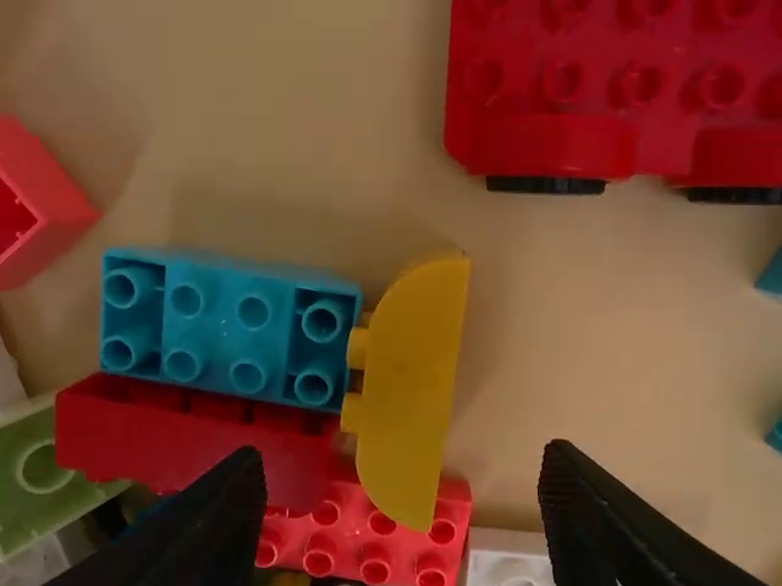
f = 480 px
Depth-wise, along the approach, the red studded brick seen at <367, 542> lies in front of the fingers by 0.9 inches.
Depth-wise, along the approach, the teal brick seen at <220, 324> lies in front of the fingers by 1.2 inches.
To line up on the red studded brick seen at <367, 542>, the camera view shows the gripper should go down.
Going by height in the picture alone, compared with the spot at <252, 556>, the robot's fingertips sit higher.
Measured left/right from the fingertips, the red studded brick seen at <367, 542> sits 0.4 inches left.
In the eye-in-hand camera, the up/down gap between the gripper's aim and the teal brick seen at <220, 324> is 0.6 inches up.
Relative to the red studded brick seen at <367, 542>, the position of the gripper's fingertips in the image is higher.
